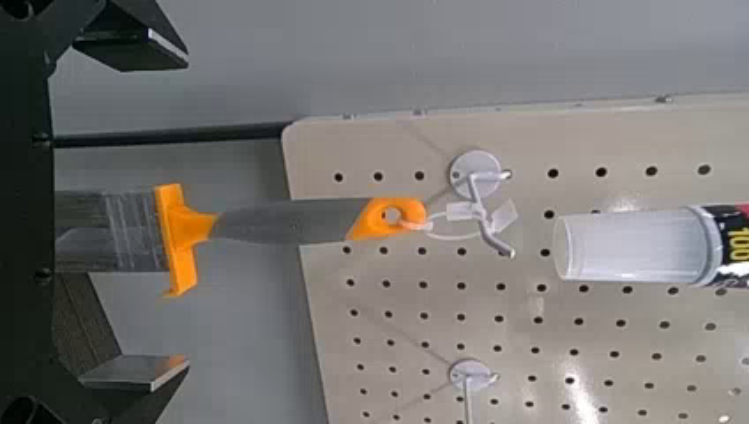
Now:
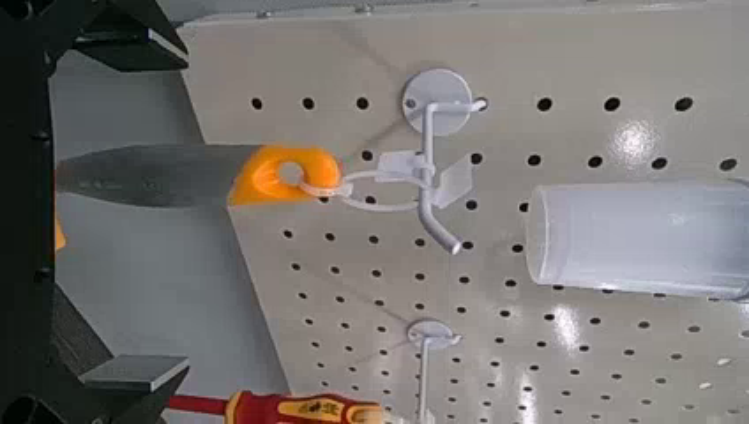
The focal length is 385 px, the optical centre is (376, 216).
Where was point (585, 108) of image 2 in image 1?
[582, 175]
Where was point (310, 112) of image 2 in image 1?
[378, 183]
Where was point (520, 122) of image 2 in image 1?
[535, 186]
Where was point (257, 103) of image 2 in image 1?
[338, 177]
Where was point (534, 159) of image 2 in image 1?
[549, 213]
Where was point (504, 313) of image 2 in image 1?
[534, 350]
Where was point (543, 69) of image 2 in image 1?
[549, 149]
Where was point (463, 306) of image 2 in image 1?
[499, 344]
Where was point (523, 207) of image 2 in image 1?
[544, 252]
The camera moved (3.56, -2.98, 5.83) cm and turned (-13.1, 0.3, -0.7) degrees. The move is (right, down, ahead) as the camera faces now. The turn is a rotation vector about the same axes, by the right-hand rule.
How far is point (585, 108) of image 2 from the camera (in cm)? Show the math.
Same point in image 1: (582, 175)
Lens distortion: small
Without the rotation = (582, 175) rotated by (13.1, -0.3, 0.7) degrees = (591, 85)
Disparity in y = 85 - 108 = -23 px
Pixels from centre = 85 - 216 = -131 px
Depth = (focal length × move down - pixels from centre × move ahead) / disparity = (385 × (-2.98) - (-131) × 5.83) / (-23) = (-1147.3 - (-763.73)) / (-23) = -383.57 / (-23) = 16.7 cm
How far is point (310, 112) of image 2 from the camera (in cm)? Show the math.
Same point in image 1: (378, 183)
Lens distortion: small
Without the rotation = (378, 183) rotated by (13.1, -0.3, 0.7) degrees = (377, 91)
Disparity in x = 377 - 310 = 67 px
Pixels from centre = 377 - 376 = 1 px
Depth = (focal length × move right - pixels from centre × move ahead) / disparity = (385 × 3.56 - 1 × 5.83) / 67 = (1370.6 - 5.83) / 67 = 1364.77 / 67 = 20.4 cm
